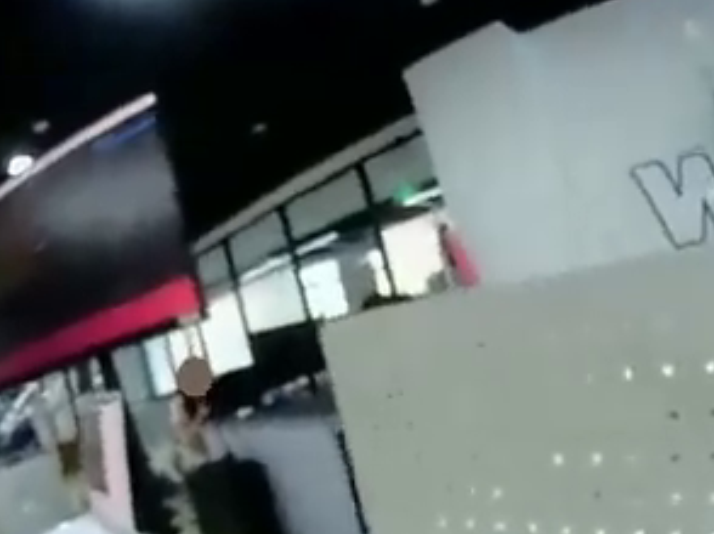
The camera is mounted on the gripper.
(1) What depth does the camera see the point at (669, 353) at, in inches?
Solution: Somewhere near 9.6 in.
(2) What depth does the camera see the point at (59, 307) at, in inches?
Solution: Somewhere near 27.1 in.
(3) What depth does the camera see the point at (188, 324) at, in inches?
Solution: Somewhere near 25.6 in.
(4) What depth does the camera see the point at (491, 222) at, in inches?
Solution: Somewhere near 113.5 in.
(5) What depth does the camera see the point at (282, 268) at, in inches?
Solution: Somewhere near 202.9 in.
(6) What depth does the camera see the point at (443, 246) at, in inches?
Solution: Somewhere near 114.3 in.
